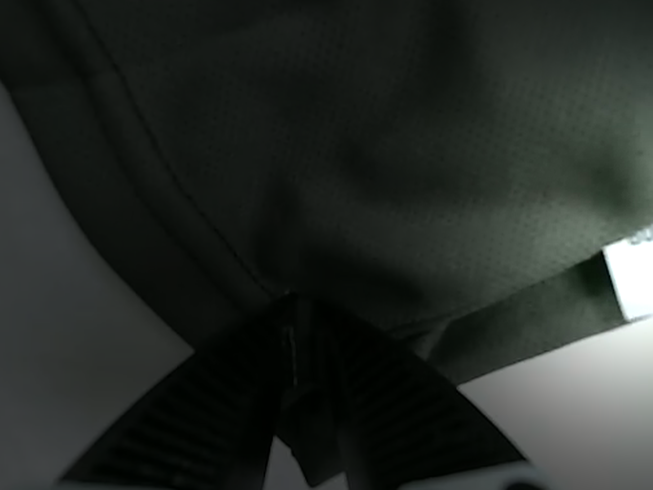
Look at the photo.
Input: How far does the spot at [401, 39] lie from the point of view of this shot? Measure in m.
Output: Approximately 0.098 m
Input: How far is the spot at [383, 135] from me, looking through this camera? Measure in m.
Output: Approximately 0.106 m
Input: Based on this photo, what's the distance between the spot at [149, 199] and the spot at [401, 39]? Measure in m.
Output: Approximately 0.054 m
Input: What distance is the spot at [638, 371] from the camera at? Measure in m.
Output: Approximately 0.123 m
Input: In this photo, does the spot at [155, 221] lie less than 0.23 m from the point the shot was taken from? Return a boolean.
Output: True
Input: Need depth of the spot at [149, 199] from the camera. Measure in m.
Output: Approximately 0.110 m
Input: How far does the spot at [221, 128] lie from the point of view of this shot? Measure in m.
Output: Approximately 0.107 m
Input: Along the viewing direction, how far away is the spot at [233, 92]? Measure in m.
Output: Approximately 0.104 m
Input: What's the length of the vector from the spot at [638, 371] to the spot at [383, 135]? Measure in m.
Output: Approximately 0.075 m
